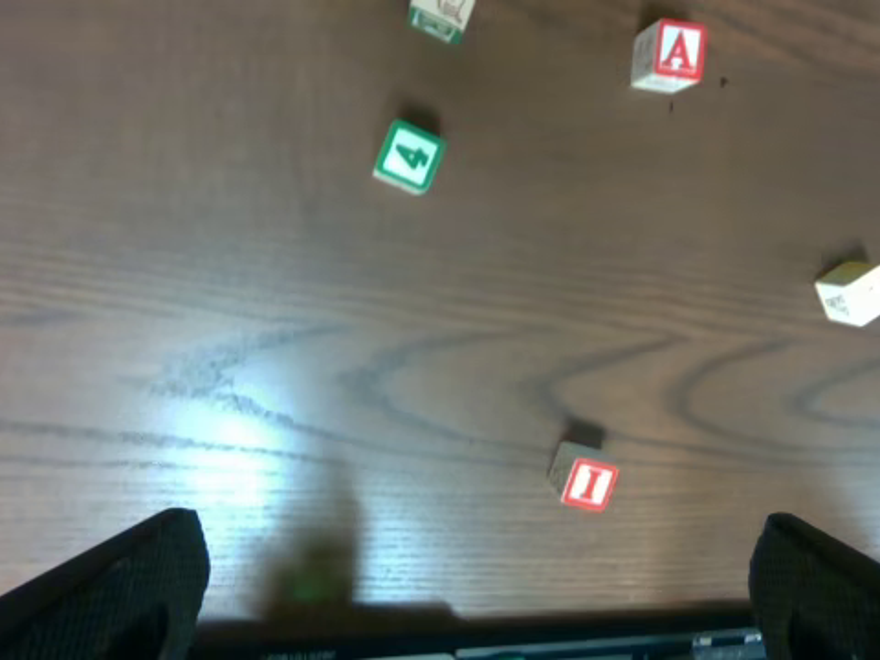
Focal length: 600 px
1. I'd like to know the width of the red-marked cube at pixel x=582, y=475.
My estimate is 1.5 in.
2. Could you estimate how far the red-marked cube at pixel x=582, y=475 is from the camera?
The depth is 14.4 in.
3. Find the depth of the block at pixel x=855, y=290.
Roughly 15.0 in from the viewpoint.
